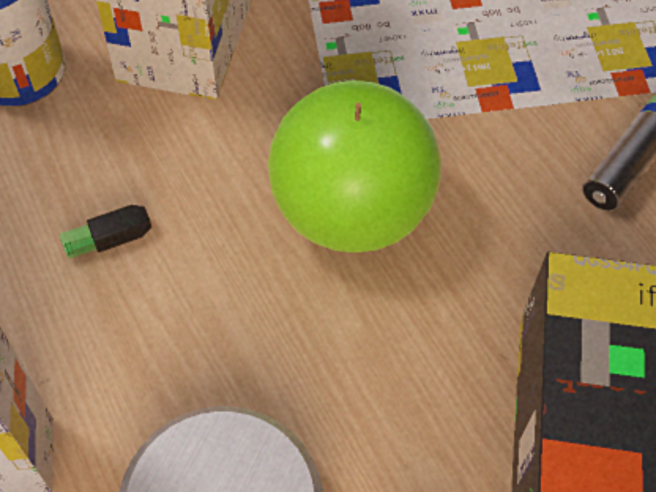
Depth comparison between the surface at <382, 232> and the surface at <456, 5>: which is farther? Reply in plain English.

Of the surface at <382, 232> and the surface at <456, 5>, the more distant from the viewpoint is the surface at <456, 5>.

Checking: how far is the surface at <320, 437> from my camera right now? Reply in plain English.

From the look of it, the surface at <320, 437> is 0.47m from the camera.

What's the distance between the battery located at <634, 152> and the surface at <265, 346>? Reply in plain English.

The straight-line distance between the battery located at <634, 152> and the surface at <265, 346> is 0.21m.

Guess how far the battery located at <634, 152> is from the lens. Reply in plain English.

Measured from the camera, the battery located at <634, 152> is 0.53m away.

